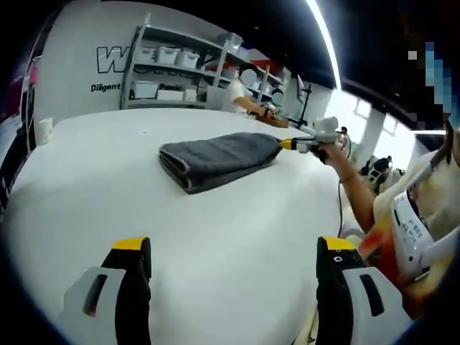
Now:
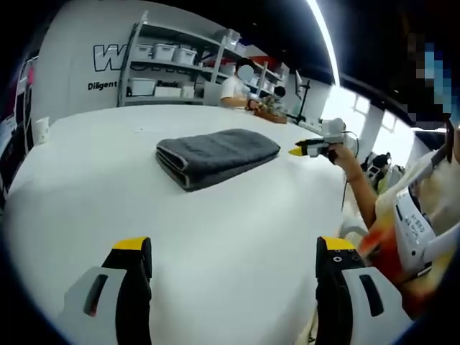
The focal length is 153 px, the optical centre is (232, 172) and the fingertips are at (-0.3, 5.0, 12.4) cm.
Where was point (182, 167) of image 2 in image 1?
[184, 170]
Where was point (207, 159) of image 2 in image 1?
[208, 163]
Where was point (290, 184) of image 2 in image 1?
[290, 188]
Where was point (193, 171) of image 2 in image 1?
[194, 175]
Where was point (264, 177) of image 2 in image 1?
[265, 182]
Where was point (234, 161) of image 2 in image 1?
[234, 165]
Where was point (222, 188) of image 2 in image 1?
[223, 191]
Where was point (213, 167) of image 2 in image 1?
[214, 170]
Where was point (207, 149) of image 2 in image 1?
[208, 153]
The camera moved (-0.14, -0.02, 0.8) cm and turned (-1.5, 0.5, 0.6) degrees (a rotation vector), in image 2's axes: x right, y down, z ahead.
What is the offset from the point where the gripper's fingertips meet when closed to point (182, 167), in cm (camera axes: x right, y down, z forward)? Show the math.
In image 1: (184, 170)
Lens distortion: small
Without the rotation = (184, 170) rotated by (1.5, -0.5, -0.6) degrees = (182, 166)
Shift in y = 166 - 167 = -1 px, too small to triangulate
Depth by eye ≈ 23.9 cm
Right of the camera ≈ -8.1 cm
Down from the camera ≈ -0.9 cm
Offset = (right, down, depth) - fingertips = (-8.1, -0.9, 23.9) - (-0.3, 5.0, 12.4) = (-7.8, -5.9, 11.5) cm
Between the fingers? no
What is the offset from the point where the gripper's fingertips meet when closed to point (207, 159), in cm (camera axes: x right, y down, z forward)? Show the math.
In image 1: (208, 163)
Lens distortion: small
Without the rotation = (208, 163) rotated by (1.5, -0.5, -0.6) degrees = (206, 159)
Shift in x = 206 - 207 = -1 px, too small to triangulate
Depth by eye ≈ 26.8 cm
Right of the camera = (x - centre x) · depth / focal length = (207 - 232) · 26.8 / 153 = -4.4 cm
Down from the camera = (y - centre y) · depth / focal length = (159 - 172) · 26.8 / 153 = -2.3 cm
Offset = (right, down, depth) - fingertips = (-4.4, -2.3, 26.8) - (-0.3, 5.0, 12.4) = (-4.1, -7.3, 14.4) cm
Between the fingers? no
